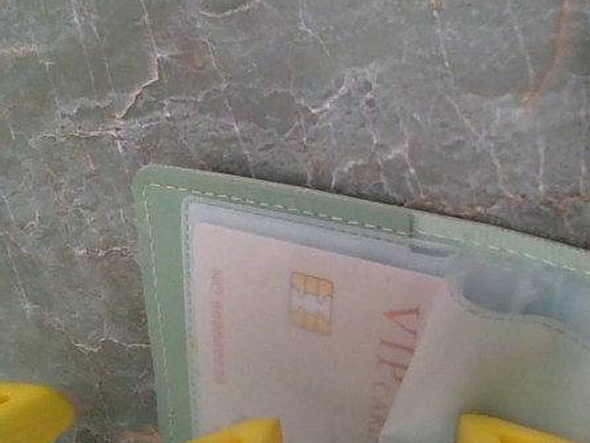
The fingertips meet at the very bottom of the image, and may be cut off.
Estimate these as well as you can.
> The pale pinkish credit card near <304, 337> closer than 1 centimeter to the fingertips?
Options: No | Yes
No
